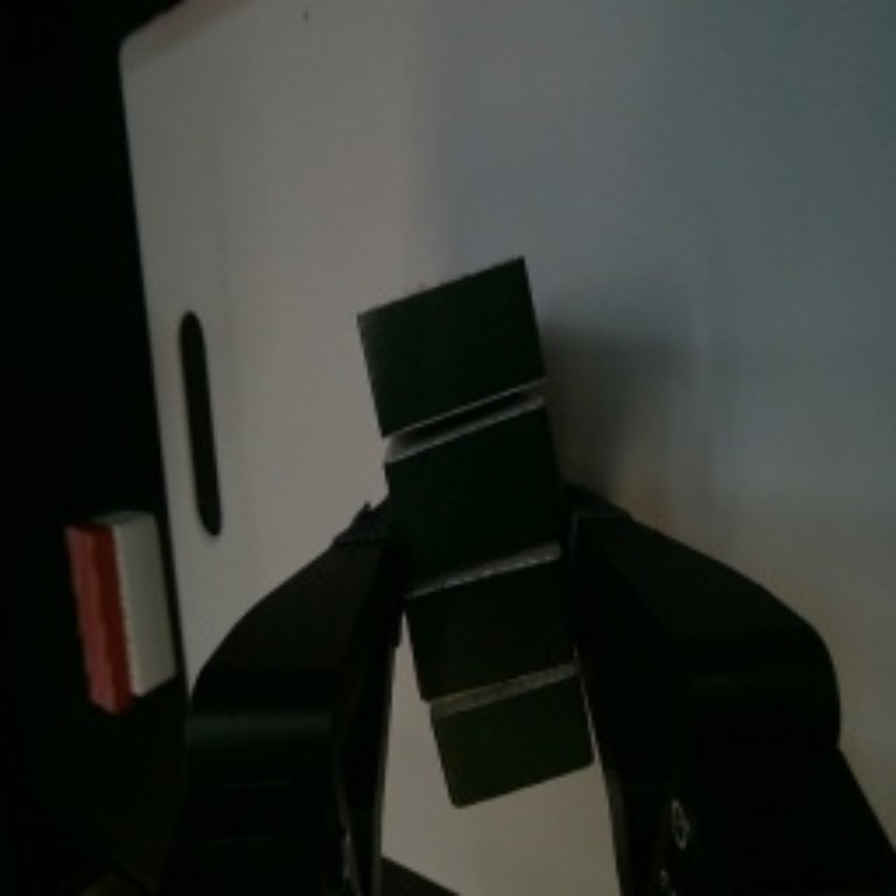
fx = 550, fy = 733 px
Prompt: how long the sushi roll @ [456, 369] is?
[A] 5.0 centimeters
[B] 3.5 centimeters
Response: [B] 3.5 centimeters

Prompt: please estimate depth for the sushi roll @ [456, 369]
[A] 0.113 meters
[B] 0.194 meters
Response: [A] 0.113 meters

